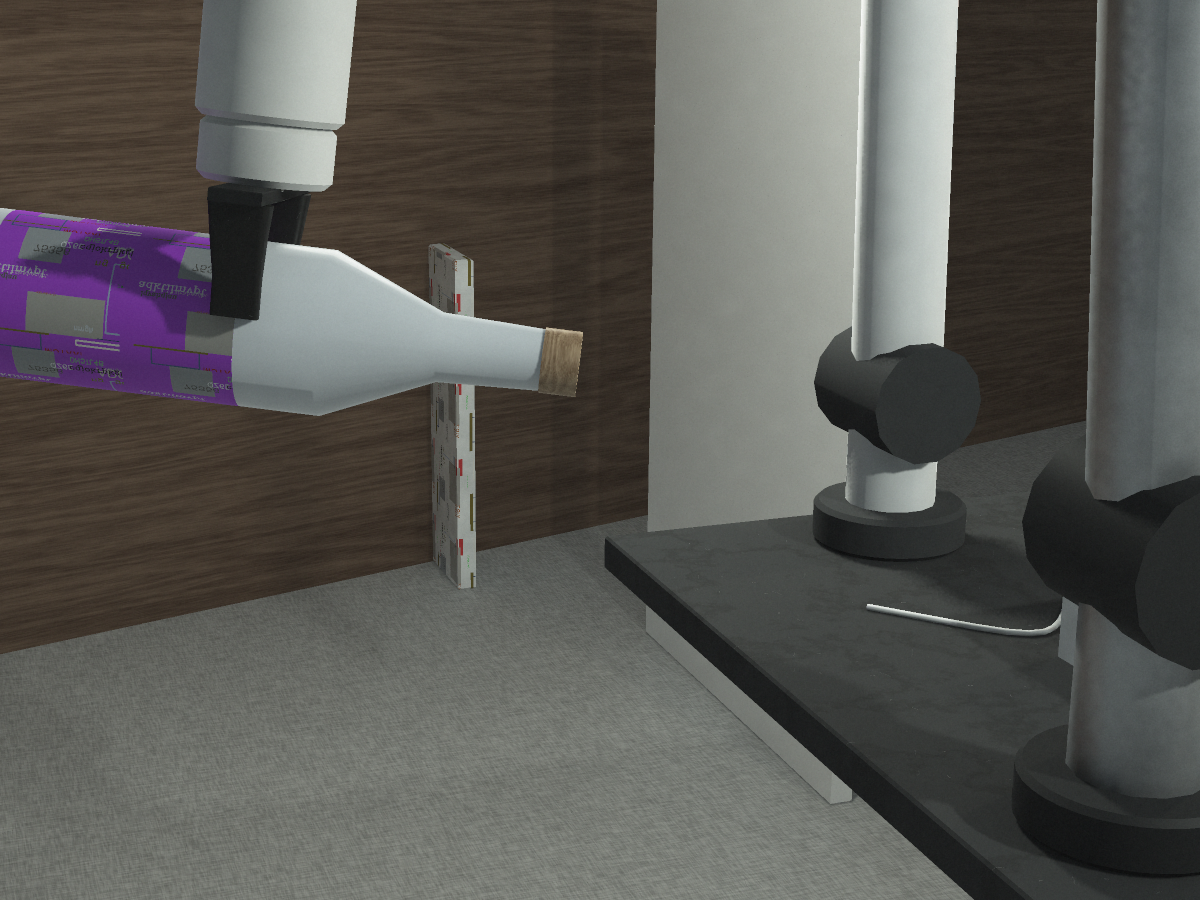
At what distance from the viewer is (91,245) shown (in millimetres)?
827

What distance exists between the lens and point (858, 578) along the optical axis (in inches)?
58.93

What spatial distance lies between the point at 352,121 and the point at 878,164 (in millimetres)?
2602

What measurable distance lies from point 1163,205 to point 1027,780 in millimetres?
336

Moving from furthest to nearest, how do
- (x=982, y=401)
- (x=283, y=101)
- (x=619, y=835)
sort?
(x=982, y=401)
(x=619, y=835)
(x=283, y=101)

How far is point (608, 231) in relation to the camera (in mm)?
4391

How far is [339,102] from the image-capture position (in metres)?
0.829

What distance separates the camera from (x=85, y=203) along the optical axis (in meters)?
3.631

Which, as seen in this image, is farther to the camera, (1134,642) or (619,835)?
(619,835)

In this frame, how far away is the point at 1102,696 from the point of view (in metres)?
1.044

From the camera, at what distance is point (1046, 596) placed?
57.52 inches

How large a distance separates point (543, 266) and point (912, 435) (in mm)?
2845

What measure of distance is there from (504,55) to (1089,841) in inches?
129.90

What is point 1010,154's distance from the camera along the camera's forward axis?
16.871 ft

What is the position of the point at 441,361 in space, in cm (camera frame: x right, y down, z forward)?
(-7.1, -4.0, 84.3)

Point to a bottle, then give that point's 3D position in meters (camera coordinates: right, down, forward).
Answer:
(281,359), at (-0.139, -0.040, 0.822)

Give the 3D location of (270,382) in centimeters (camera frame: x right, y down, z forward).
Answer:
(-14.5, -3.0, 82.9)

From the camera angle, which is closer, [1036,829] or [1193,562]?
[1193,562]
